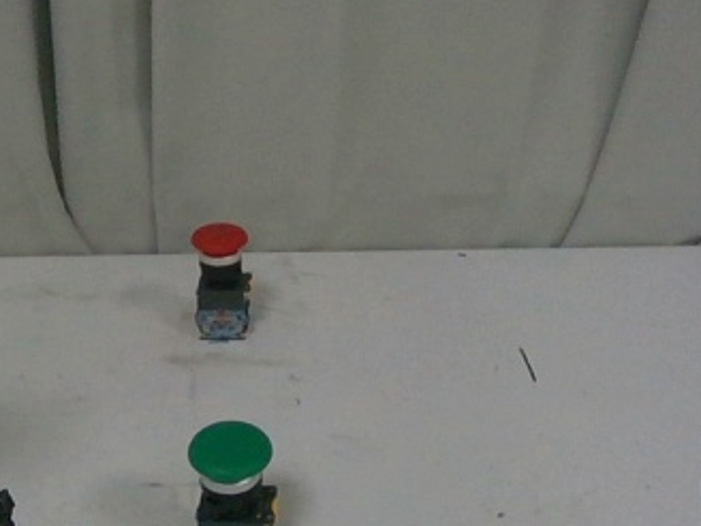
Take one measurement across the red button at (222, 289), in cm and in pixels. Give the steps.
Physical size ≈ 8.2 cm
Endpoints: (219, 222), (225, 340)
Size in pixels = √((225 - 219)² + (340 - 222)²) = 118 px
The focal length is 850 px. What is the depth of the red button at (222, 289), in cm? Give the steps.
Distance = focal length · physical size / size in pixels = 850 · 8.2 / 118 = 59.1 cm
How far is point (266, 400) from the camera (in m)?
0.537
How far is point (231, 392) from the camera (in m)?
0.546
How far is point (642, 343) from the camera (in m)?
0.586
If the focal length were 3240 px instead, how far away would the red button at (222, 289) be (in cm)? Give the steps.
Distance = focal length · physical size / size in pixels = 3240 · 8.2 / 118 = 225.2 cm
